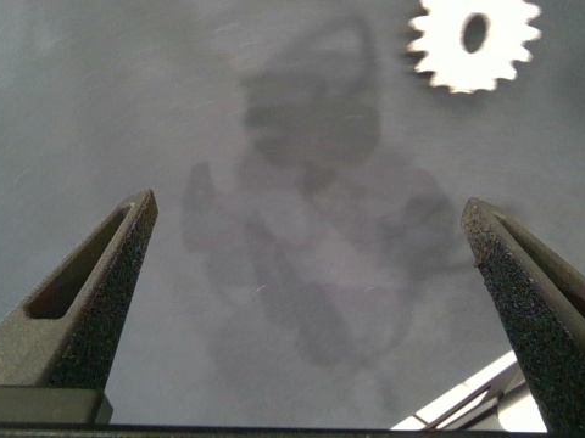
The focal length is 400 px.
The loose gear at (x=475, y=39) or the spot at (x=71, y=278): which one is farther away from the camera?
The loose gear at (x=475, y=39)
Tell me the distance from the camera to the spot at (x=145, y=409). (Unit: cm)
23.3cm
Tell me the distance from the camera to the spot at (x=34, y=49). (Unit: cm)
16.8cm
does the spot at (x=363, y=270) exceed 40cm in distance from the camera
No
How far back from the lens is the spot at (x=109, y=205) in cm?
19.1cm
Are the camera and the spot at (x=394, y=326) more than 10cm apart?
Yes
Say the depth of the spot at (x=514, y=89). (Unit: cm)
18.0cm
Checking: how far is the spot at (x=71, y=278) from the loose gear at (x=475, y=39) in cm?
17.5cm
